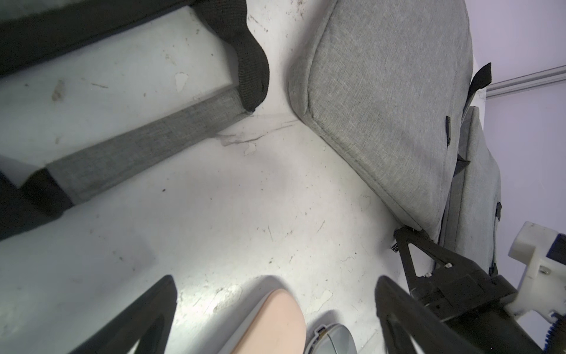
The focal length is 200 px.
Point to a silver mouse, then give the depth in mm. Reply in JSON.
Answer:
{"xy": [331, 340], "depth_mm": 170}

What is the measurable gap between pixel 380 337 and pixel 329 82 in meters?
0.278

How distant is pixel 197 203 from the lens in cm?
11.9

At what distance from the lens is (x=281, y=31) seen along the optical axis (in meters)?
0.152

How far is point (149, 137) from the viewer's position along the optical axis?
0.102 metres

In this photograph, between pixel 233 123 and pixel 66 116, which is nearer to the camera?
pixel 66 116

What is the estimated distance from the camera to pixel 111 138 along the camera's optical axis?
9.5 cm

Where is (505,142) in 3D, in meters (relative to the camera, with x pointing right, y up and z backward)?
(0.667, 0.090, -0.584)

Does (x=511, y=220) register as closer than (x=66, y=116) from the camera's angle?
No

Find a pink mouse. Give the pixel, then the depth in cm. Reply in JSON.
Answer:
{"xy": [276, 325], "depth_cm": 12.9}

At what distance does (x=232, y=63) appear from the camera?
0.131 meters

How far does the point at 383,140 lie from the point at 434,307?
0.492 ft

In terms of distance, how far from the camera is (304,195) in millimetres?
168

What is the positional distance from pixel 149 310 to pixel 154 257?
0.039 m

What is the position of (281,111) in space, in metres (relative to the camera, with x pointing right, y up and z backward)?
(0.001, 0.046, -0.153)

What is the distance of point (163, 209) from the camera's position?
0.109 m

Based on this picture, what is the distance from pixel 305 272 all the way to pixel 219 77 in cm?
15.4

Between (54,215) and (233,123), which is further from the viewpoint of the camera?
(233,123)

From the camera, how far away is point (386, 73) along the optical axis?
178 mm
